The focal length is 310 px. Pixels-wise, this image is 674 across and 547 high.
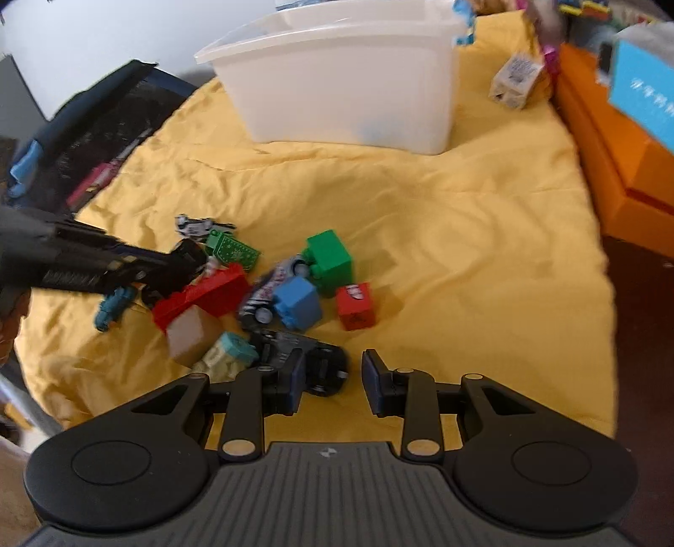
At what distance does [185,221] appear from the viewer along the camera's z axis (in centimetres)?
25.7

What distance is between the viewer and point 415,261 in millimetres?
208

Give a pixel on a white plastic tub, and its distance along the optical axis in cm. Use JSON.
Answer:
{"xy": [349, 80], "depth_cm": 23.7}

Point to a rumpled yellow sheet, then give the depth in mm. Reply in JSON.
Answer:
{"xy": [421, 218], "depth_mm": 228}

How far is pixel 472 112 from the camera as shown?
1.027 feet

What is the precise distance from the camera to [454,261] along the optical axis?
19.9 centimetres

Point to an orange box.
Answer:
[611, 168]

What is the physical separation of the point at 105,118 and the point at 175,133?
67.0cm

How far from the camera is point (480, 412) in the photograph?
6.7 centimetres

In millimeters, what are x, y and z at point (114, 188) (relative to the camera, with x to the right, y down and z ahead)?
(-329, -143, 373)

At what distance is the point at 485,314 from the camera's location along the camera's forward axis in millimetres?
173

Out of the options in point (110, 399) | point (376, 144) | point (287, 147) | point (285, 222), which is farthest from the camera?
point (287, 147)

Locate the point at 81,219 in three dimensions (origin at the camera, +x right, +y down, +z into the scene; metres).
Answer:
(-0.373, -0.094, 0.347)

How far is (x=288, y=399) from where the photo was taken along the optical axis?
0.301ft

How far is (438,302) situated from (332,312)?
0.07 meters

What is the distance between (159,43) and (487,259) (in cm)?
127.0

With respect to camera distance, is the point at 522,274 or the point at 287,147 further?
the point at 287,147

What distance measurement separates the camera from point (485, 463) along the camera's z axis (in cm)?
4.9

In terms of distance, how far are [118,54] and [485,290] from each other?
149.2cm
